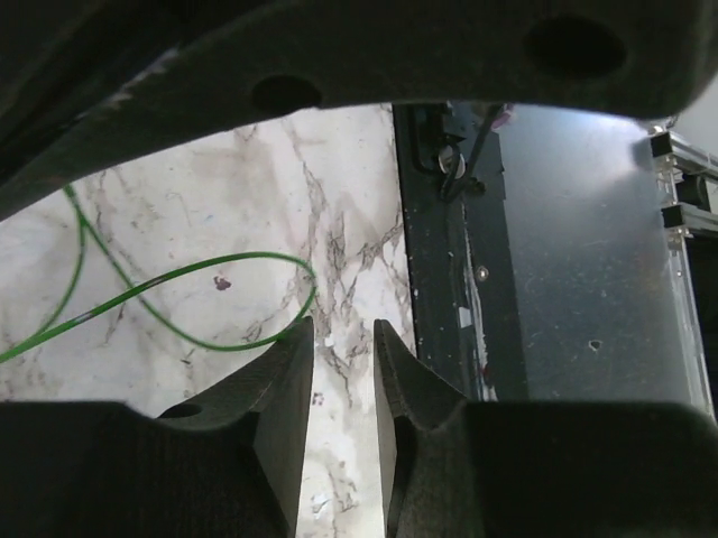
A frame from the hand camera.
<question>How far is the surface at (327, 136) from where the picture was taken?
A: 7 inches B: 12 inches C: 4 inches</question>
<answer>B</answer>
<question>Figure out whether the surface at (43, 433) or the surface at (169, 250) is nearer the camera.
A: the surface at (43, 433) B: the surface at (169, 250)</question>
<answer>A</answer>
<question>Guess how far the surface at (154, 294) is from the lens.
A: 41 inches B: 19 inches C: 88 inches D: 9 inches</question>
<answer>D</answer>
<question>Tell me the distance between the camera and the surface at (34, 510).</question>
<answer>1 inch</answer>
<question>In the actual world, the surface at (169, 250) is how far from the surface at (327, 136)?
A: 10 inches B: 3 inches C: 20 inches D: 5 inches</question>
<answer>D</answer>
